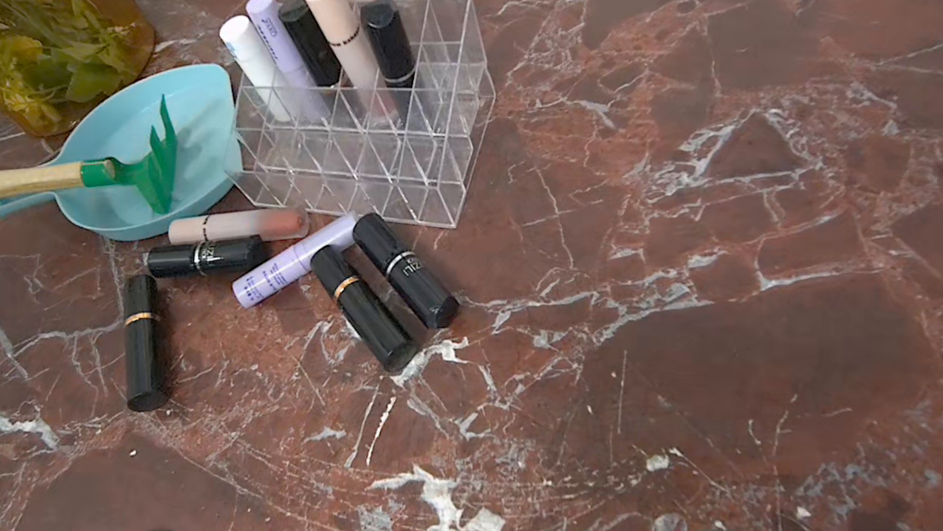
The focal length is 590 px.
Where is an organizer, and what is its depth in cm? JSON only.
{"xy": [354, 158], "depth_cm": 36.3}
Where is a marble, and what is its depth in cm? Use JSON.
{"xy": [862, 262], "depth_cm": 26.0}
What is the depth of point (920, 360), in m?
0.235
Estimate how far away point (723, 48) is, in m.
0.343
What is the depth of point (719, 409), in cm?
24.7
